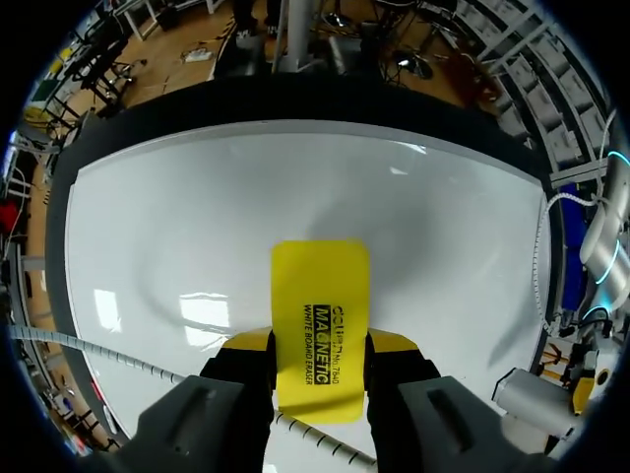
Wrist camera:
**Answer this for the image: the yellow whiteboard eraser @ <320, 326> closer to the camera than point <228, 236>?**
yes

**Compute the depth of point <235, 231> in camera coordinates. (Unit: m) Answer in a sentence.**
The depth of point <235, 231> is 0.162 metres.

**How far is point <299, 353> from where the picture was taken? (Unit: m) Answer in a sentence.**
Point <299, 353> lies at roughly 0.098 metres from the camera.

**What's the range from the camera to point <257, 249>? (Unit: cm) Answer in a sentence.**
Point <257, 249> lies at roughly 16.4 centimetres from the camera.

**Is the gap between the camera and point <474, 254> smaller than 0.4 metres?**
yes

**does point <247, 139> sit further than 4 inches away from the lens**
yes

